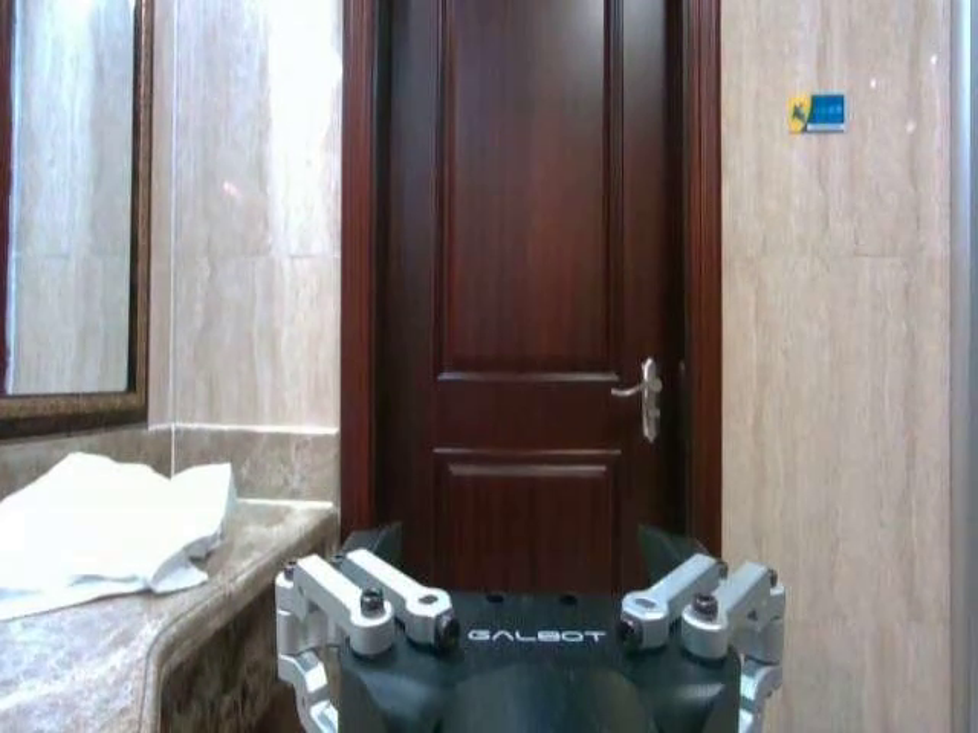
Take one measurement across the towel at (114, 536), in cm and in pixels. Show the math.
Real size ≈ 17.6 cm
Edges: (101, 456), (124, 593)
Size in pixels = √((124 − 101)² + (593 − 456)²) = 139 px
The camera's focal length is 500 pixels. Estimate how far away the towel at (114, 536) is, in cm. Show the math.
Distance = focal length × real size ÷ size in pixels = 500 × 17.6 ÷ 139 = 63.3 cm
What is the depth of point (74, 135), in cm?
112.7
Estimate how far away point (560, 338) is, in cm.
119.3
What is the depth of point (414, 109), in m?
1.209
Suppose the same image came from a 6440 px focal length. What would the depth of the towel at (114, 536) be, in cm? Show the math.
Distance = focal length × real size ÷ size in pixels = 6440 × 17.6 ÷ 139 = 815.4 cm
